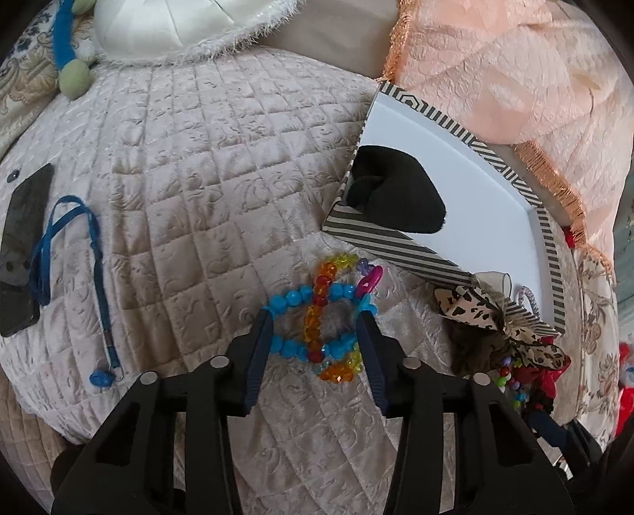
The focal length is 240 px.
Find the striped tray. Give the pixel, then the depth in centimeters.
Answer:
(396, 241), 14.7 centimeters

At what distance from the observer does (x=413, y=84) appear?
0.965 feet

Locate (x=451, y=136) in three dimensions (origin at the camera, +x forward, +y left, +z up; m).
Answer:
(0.261, -0.185, 0.167)

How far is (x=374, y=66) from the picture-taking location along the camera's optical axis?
317 mm

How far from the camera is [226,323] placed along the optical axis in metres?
0.129

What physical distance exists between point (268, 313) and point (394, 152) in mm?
143

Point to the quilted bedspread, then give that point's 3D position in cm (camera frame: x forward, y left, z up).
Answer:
(190, 206), at (15.2, 8.6, 3.7)

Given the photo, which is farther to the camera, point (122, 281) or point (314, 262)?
point (314, 262)

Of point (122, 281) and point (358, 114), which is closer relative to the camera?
point (122, 281)

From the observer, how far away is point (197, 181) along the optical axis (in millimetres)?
161

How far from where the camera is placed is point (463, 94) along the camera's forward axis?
0.279 meters

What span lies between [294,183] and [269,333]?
12.0 cm

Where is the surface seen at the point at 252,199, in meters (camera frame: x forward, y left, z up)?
(0.168, 0.044, 0.043)

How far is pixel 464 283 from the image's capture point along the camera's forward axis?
0.159m

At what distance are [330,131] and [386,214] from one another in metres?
0.145

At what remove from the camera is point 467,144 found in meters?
0.260

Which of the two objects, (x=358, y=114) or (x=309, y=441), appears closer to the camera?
(x=309, y=441)

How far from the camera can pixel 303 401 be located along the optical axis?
0.121 m

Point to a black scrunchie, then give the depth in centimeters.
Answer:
(396, 189), 12.2 centimeters

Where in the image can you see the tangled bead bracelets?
(323, 323)

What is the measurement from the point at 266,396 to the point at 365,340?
65 mm
